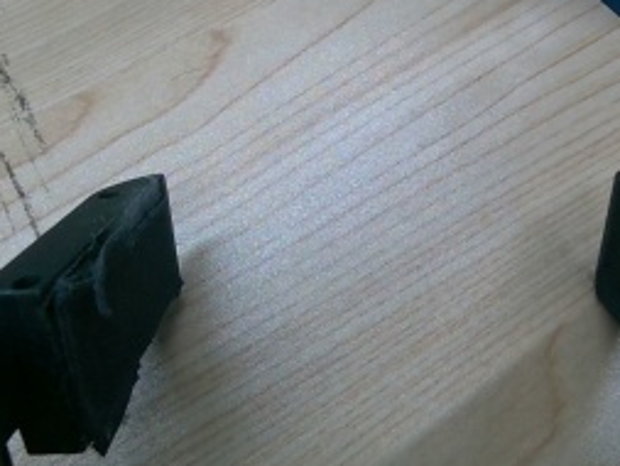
Operator: Depth estimate for the surface at <381, 229>, please.
Robot: 105mm
Operator: The surface at <434, 427> closer than the surface at <67, 356>?
Robot: no
Operator: Of the surface at <64, 99> and the surface at <229, 427>, which sits deeper in the scene?
Robot: the surface at <64, 99>
Operator: How far does the camera sit from the surface at <613, 197>?
Robot: 84mm
Operator: what is distance of the surface at <300, 307> to the camera
Robot: 100mm
